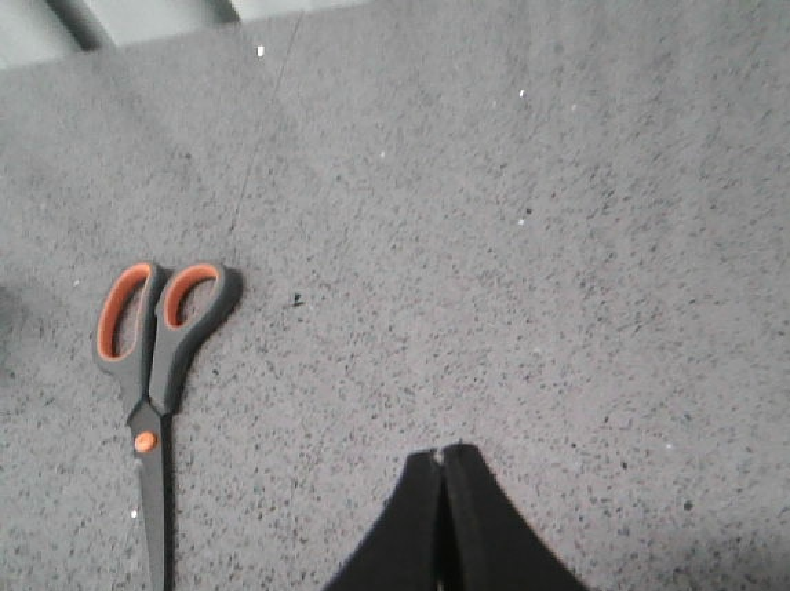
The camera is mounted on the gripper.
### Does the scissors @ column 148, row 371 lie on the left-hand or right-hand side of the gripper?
Left.

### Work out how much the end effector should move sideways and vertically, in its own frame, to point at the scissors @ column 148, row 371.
Left by 0.149 m; down by 0.077 m.

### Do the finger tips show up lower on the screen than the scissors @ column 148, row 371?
Yes.

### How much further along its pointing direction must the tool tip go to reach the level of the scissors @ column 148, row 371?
~0.217 m.

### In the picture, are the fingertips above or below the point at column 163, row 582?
Above.

